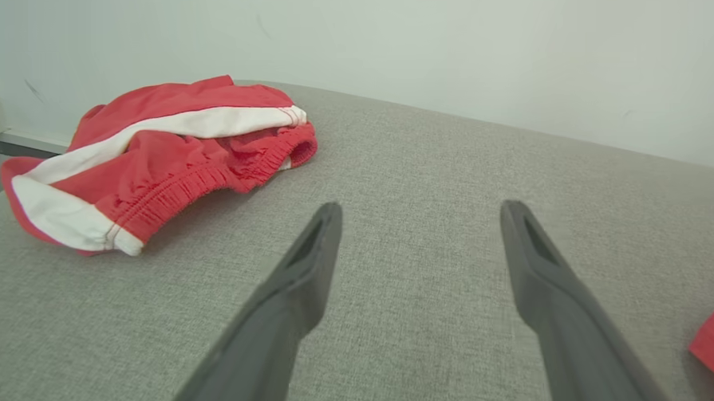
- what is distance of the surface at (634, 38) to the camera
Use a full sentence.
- From the viewpoint of this photo, the surface at (634, 38) is 48.4 cm away.
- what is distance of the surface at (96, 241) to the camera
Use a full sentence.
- From the viewpoint of this photo, the surface at (96, 241) is 21.8 cm away.
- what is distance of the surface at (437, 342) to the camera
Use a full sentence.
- From the viewpoint of this photo, the surface at (437, 342) is 19.1 cm away.
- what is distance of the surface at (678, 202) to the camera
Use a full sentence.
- From the viewpoint of this photo, the surface at (678, 202) is 30.0 cm away.
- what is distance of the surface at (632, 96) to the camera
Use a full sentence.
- From the viewpoint of this photo, the surface at (632, 96) is 52.2 cm away.
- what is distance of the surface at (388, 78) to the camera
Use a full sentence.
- From the viewpoint of this photo, the surface at (388, 78) is 60.6 cm away.
